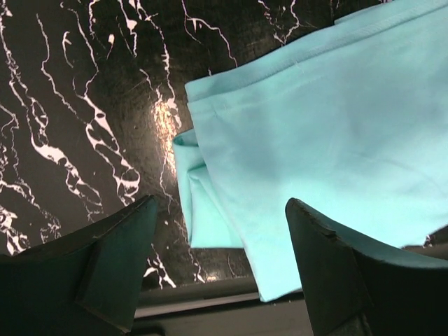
Tell me the along-axis distance from the gripper's tips to the cloth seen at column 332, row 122. Use cm. Round it.
8 centimetres
Tell me the sideways offset of the cloth relative to the end effector. Use cm. Round it.
right by 8 centimetres
